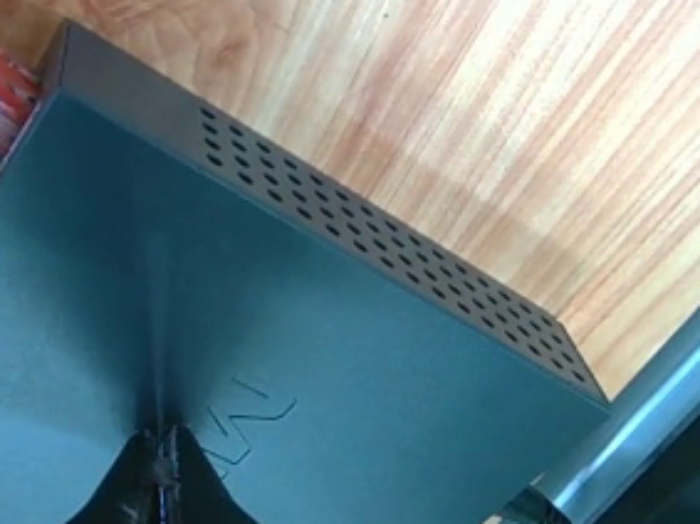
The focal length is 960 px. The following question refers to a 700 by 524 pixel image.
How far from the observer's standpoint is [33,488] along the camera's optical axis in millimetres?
144

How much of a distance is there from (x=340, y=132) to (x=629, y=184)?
1.91 inches

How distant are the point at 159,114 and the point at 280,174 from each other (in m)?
0.020

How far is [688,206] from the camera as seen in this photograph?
6.66 inches

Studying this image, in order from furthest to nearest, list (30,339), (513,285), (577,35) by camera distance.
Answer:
1. (513,285)
2. (577,35)
3. (30,339)

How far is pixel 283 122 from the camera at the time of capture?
0.147m

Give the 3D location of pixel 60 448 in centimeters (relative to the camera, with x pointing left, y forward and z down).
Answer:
(4.4, 14.0, 2.9)

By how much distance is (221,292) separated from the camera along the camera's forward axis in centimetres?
13.0

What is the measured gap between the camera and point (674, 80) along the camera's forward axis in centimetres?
15.6

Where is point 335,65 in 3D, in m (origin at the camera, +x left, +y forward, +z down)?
(0.003, 0.144, -0.028)

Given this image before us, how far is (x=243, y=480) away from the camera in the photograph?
0.495ft

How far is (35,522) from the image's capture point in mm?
148

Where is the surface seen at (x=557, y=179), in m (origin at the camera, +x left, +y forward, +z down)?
(-0.032, 0.161, -0.013)

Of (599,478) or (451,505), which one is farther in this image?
(599,478)

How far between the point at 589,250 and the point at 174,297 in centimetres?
7.5

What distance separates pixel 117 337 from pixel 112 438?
2.0 cm

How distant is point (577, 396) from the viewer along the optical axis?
15.2cm

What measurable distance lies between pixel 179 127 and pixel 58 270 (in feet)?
0.081

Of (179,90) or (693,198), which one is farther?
(693,198)

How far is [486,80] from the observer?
15.0 centimetres

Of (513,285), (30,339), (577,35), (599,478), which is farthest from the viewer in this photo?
(599,478)

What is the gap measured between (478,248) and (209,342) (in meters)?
0.053
